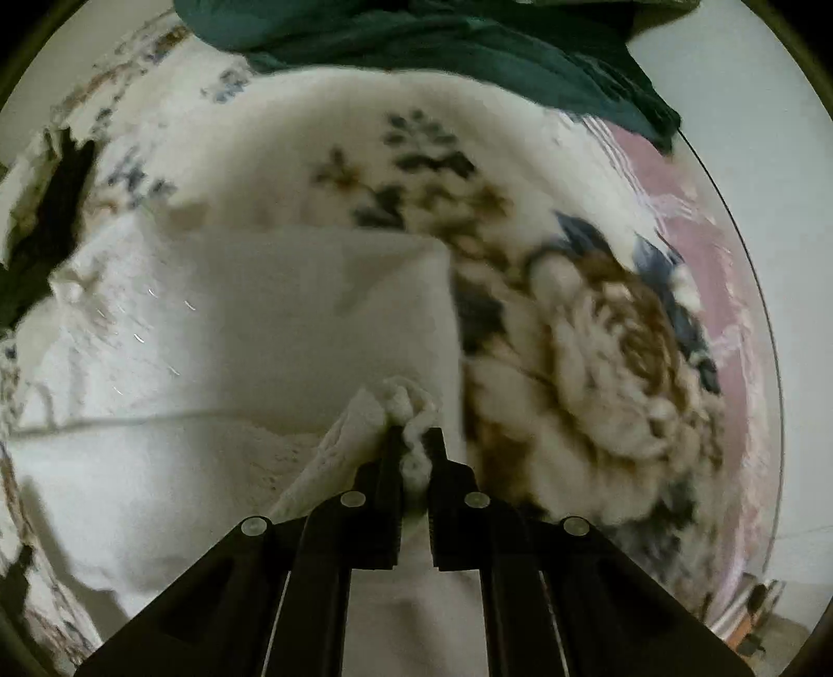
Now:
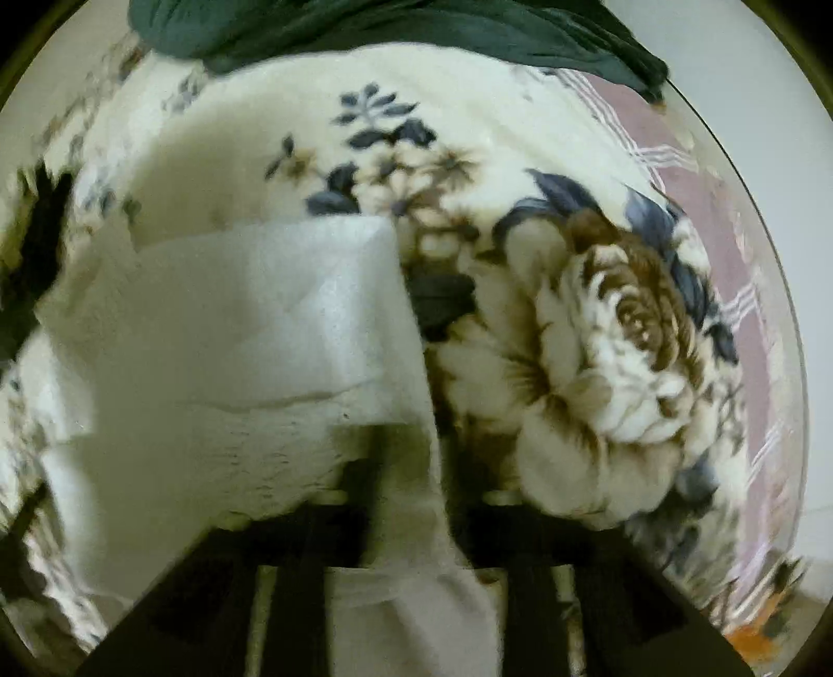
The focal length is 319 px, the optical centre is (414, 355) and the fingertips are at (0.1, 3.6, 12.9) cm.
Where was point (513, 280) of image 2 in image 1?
[535, 308]
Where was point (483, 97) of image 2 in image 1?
[518, 137]
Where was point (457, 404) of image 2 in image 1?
[484, 412]
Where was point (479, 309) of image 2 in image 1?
[505, 330]
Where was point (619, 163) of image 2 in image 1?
[631, 211]
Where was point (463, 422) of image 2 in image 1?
[488, 429]
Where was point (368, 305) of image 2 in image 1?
[414, 316]
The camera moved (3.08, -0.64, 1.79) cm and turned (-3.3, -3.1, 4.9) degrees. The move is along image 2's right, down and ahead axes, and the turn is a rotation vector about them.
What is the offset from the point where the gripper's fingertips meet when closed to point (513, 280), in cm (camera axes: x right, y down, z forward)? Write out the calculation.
In image 1: (535, 308)
Lens distortion: too large to triangulate
Depth by eye ≈ 17.5 cm
Right of the camera ≈ 5.7 cm
Down from the camera ≈ -4.3 cm
From the fingertips = (right, down, depth) - fingertips = (5.7, -4.3, 17.5) - (0.1, 3.6, 12.9) = (5.6, -7.9, 4.6) cm
Would closing now pinch that exact spot? no
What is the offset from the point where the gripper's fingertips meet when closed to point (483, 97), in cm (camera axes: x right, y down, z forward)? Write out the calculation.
In image 1: (518, 137)
Lens distortion: too large to triangulate
Depth by eye ≈ 18.7 cm
Right of the camera ≈ 5.5 cm
Down from the camera ≈ -20.5 cm
From the fingertips = (right, down, depth) - fingertips = (5.5, -20.5, 18.7) - (0.1, 3.6, 12.9) = (5.4, -24.1, 5.8) cm
Would closing now pinch that exact spot? no
